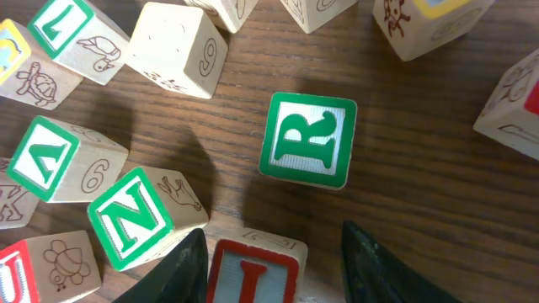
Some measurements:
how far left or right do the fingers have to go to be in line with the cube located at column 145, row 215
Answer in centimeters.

4.5 to the left

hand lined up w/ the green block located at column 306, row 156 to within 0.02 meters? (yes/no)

no

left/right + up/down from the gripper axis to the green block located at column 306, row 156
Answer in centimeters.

1.3 to the right and 3.1 up

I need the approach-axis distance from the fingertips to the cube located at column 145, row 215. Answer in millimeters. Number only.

10

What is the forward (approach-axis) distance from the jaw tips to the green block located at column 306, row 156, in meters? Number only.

0.011

